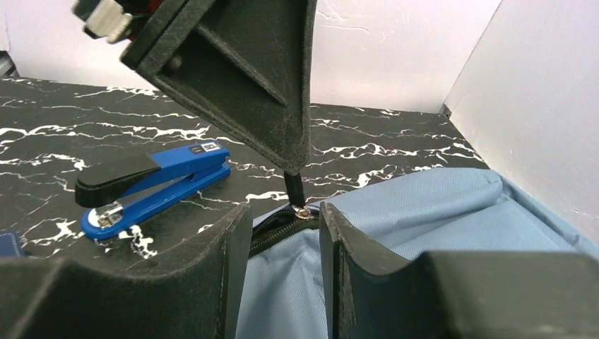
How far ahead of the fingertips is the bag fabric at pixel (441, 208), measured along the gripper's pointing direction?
About 0.051 metres
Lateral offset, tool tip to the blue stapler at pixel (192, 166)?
0.100 metres to the left
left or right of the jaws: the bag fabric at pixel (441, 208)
Right
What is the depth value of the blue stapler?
About 0.310 metres
